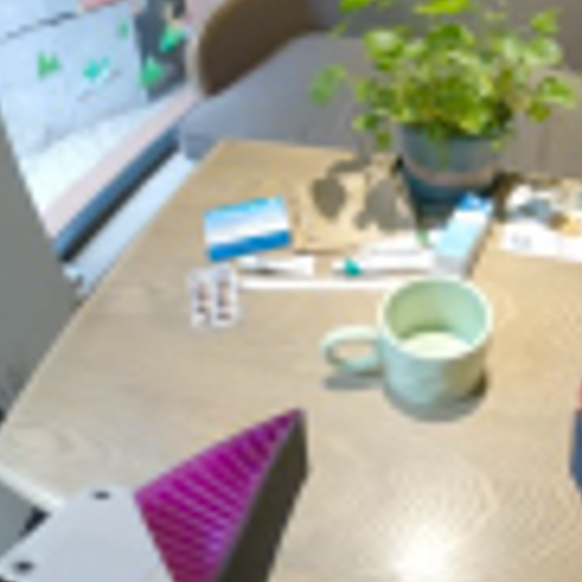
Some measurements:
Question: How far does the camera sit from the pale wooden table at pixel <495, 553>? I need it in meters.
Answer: 0.402

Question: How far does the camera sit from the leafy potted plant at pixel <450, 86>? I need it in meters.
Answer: 0.576

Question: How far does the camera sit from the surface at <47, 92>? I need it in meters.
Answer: 1.244

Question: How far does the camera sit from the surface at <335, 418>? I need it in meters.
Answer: 0.524

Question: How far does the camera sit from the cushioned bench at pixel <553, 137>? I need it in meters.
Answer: 1.180

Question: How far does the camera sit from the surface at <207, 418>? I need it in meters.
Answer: 0.544

